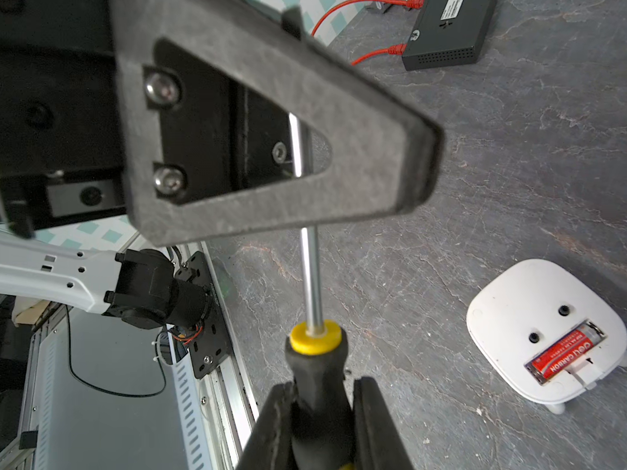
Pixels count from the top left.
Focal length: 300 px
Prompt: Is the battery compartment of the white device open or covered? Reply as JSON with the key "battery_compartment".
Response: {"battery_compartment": "open"}

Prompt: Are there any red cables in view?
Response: Yes, near the top.

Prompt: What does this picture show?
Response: A gripper holds a screwdriver with a black and yellow handle above a grey surface, with a white device to the right, a black box with red cables at the top and part of a white robot arm on the left.

Prompt: Quick one: depth of the red battery @ (565, 354)? I need it in inches. Tell me briefly.
Response: 8.8 inches.

Prompt: vertical distance from gripper axis to the screwdriver @ (314, 338) (gripper frame)? I need it in inches. Answer in a sentence.
Response: Nudge it 1.1 inches up.

Prompt: what's the side-to-side gap from the fingers to the red battery @ (565, 354)
I need it in inches. Tell me briefly.
Response: Something like 7.1 inches to the right.

